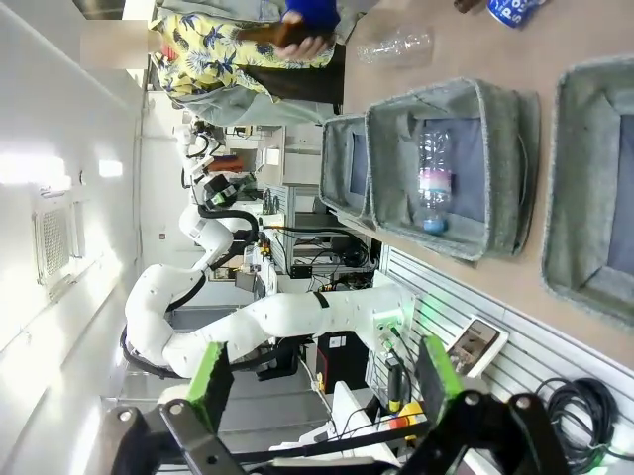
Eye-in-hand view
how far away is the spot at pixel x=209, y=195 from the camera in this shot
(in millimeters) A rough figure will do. 932 mm
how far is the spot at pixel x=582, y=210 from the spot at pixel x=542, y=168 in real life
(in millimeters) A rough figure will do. 94 mm
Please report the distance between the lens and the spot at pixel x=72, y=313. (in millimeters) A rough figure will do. 2762 mm
